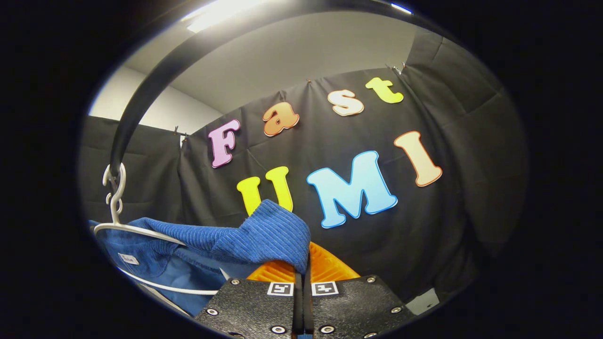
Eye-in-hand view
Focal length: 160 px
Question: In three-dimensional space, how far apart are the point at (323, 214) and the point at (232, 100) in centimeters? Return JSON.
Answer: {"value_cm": 281.7}

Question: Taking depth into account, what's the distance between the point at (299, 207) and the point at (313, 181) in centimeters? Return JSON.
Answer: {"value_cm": 15.4}

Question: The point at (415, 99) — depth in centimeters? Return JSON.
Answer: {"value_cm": 63.7}

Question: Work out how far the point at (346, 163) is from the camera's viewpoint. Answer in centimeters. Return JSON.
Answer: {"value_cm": 69.5}

